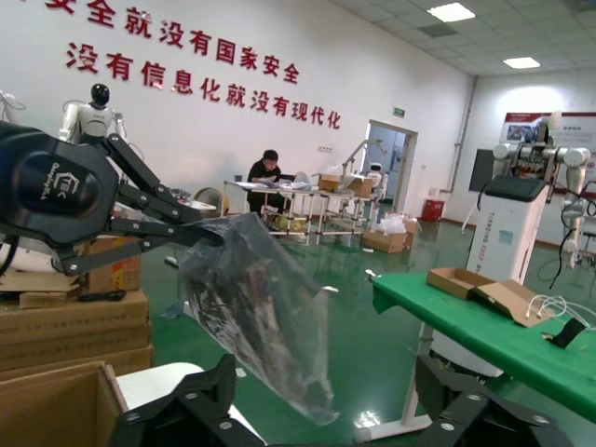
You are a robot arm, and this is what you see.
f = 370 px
Depth to pixel (486, 136), please. [centimeters] Answer: Around 898 cm.
Given pixel (230, 20) and pixel (328, 67), return the one farther from the camera. Answer: Pixel (328, 67) is the more distant one.
Range to pixel (405, 140)? [centimeters] Answer: Roughly 874 cm.
Would you say pixel (340, 372) sits under 390 cm away from the camera? Answer yes or no. Answer: yes
Which is farther out, pixel (381, 101) or pixel (293, 125)? Answer: That's pixel (381, 101).
How far does pixel (230, 20) sit from pixel (340, 372)? [centimeters] Answer: 530 cm or so.
Give the 3D distance separating pixel (381, 101) and pixel (486, 136). [centimeters] Answer: approx 322 cm
Please compute the straight-line distance between pixel (293, 125) and pixel (328, 67). [centimeters] Answer: Looks like 128 cm.
